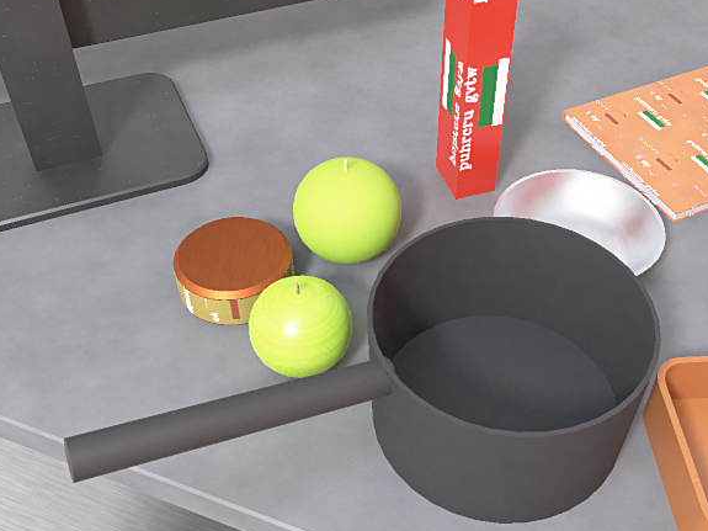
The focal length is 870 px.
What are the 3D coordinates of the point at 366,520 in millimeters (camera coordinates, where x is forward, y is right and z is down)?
(515, 7, 152)

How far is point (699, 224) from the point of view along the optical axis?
2.264 ft

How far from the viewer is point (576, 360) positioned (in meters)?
0.590

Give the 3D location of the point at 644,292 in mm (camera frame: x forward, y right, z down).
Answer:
(510, 174, 16)

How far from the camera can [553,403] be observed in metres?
0.565

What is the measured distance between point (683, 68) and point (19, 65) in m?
0.612

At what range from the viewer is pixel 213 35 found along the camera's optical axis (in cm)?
90.9

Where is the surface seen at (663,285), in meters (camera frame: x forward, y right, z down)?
(0.644, 0.234, 0.015)

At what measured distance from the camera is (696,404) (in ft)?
1.846

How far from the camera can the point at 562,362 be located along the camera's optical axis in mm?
589

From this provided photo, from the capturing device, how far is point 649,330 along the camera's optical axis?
1.647 ft

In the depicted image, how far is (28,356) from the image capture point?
0.610m

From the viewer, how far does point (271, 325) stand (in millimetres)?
553

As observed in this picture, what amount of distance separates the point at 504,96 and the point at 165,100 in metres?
0.326
